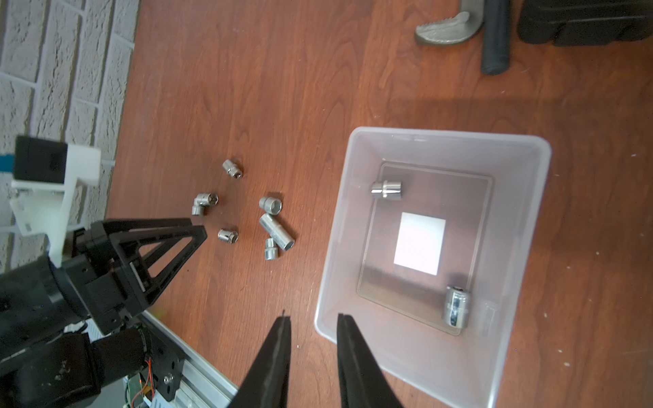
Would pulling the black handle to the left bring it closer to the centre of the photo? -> Yes.
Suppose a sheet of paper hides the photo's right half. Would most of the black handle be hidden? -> Yes.
